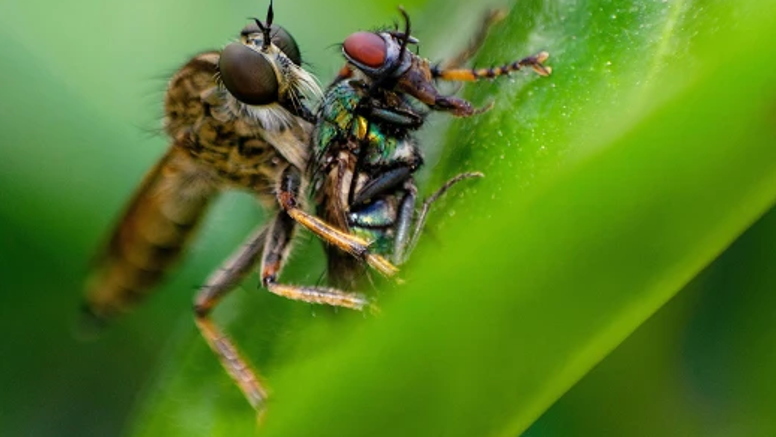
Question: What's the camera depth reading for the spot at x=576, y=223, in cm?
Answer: 3.9

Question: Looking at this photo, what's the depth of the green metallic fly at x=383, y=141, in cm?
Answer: 5.6

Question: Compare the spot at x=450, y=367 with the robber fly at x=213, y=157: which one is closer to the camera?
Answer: spot at x=450, y=367

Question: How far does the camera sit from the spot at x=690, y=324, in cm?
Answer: 5.5

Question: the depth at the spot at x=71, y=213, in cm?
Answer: 7.1

